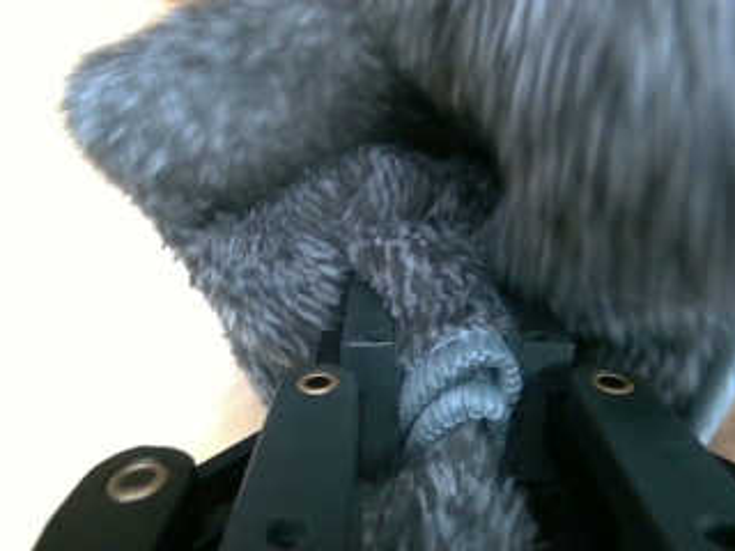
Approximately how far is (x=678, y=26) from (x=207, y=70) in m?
0.080

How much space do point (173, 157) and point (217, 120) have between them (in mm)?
12

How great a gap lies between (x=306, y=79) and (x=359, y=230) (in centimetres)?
3.1

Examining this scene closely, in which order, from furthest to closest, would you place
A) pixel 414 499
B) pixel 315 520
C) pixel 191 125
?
1. pixel 191 125
2. pixel 414 499
3. pixel 315 520

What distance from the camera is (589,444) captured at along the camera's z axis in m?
0.063

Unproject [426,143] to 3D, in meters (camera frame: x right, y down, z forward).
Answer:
(0.012, -0.027, 0.103)

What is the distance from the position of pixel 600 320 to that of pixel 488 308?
19 mm

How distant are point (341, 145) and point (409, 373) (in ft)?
0.177

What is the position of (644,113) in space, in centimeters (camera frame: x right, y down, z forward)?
(3.5, -2.0, 6.1)

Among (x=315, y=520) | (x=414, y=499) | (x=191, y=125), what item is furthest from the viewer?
(x=191, y=125)

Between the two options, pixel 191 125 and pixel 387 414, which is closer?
pixel 387 414

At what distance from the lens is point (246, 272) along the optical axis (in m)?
0.109

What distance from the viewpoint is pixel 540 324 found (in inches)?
3.15

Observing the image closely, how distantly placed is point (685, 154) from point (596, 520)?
4.8cm

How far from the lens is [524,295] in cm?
8.8

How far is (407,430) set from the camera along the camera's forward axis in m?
0.077

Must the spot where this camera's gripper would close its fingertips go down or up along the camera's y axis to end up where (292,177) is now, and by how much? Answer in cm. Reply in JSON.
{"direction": "up", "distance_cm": 2.9}

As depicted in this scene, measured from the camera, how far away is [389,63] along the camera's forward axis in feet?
0.300

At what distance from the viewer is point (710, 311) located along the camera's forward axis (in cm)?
7.0

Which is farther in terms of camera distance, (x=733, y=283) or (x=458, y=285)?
(x=458, y=285)

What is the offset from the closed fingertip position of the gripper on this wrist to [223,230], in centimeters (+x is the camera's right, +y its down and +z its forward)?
(-4.7, -1.8, 0.3)

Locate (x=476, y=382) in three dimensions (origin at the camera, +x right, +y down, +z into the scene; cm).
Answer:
(1.7, 1.6, 7.5)

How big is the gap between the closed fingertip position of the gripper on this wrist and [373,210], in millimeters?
28

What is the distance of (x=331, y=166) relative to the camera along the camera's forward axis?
0.110m

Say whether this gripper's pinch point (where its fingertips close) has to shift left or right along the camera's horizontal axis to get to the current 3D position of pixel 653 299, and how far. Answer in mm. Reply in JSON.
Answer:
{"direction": "right", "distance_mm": 29}

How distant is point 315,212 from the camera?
0.108 metres
